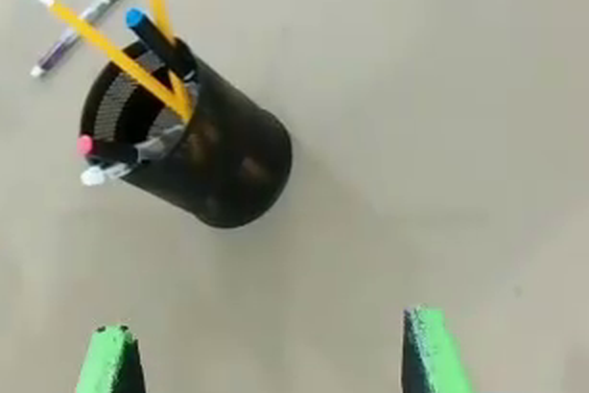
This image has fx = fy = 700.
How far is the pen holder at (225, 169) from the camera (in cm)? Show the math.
Physical size ≈ 12.4 cm
Edge pixels: (103, 73), (271, 206)
Apparent size = √((271 - 103)² + (206 - 73)²) = 214 px
Depth = focal length × physical size / apparent size = 700 × 12.4 / 214 = 40.6 cm
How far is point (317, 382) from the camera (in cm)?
36.2
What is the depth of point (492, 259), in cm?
33.5
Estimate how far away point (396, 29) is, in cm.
40.4
